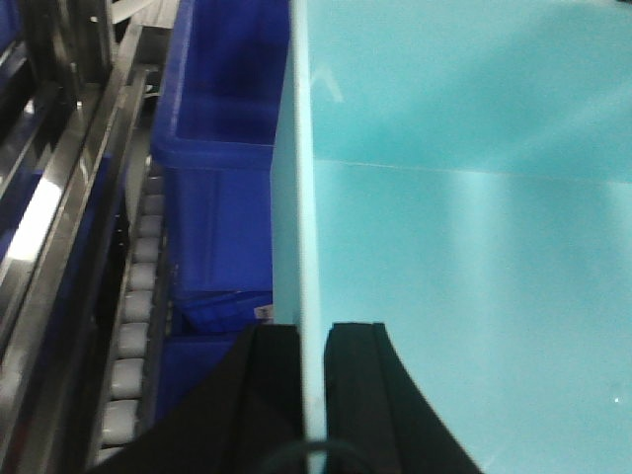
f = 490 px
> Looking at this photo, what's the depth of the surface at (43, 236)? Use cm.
47.1 cm
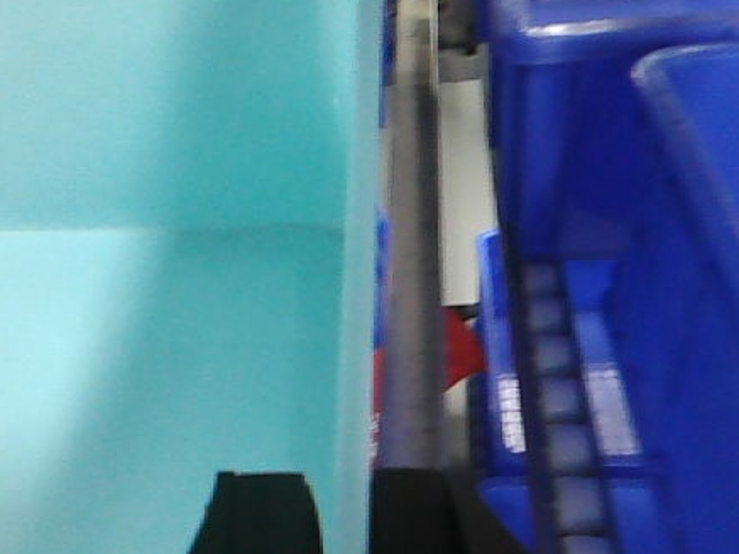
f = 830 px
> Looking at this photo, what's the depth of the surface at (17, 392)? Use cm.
20.7 cm
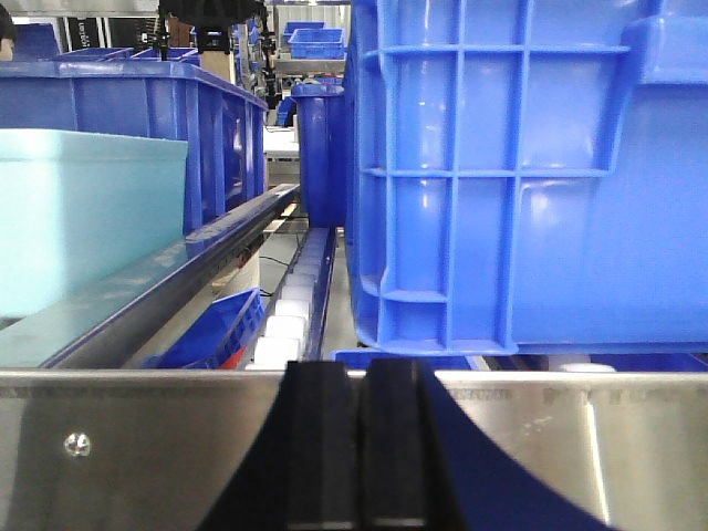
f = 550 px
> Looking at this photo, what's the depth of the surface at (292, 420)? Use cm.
8.9 cm
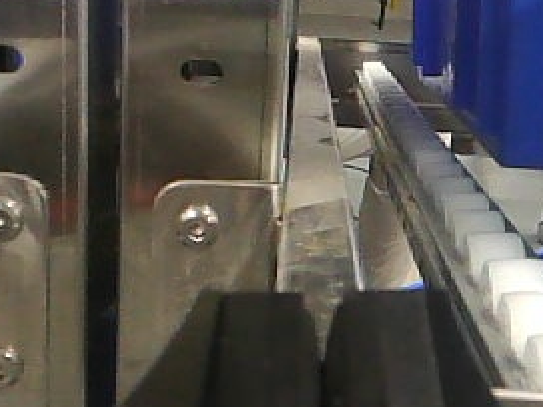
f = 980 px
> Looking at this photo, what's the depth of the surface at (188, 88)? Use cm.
29.0 cm
